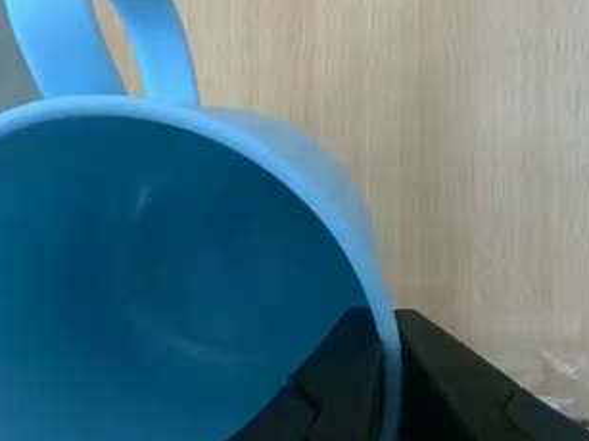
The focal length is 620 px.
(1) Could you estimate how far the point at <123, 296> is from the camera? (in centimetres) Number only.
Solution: 15.3
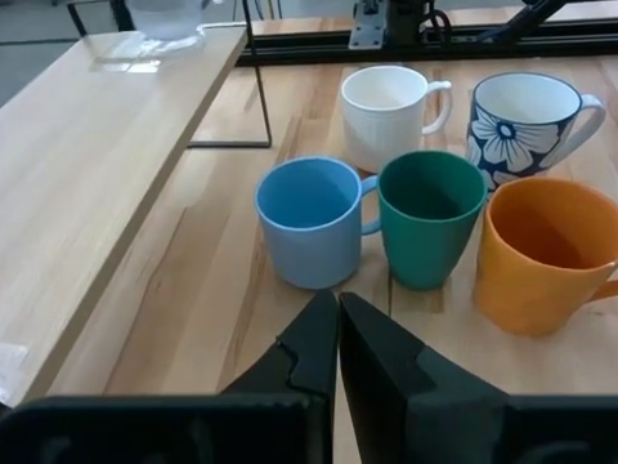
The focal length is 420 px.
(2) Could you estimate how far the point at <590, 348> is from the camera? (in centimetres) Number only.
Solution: 33.0
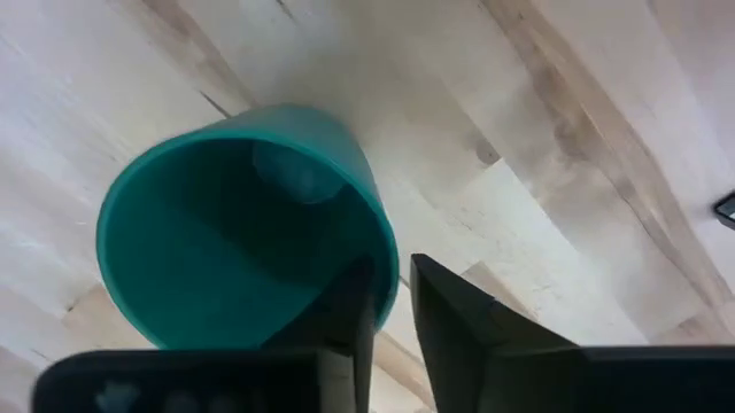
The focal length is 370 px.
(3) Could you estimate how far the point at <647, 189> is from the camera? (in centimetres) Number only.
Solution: 20.0
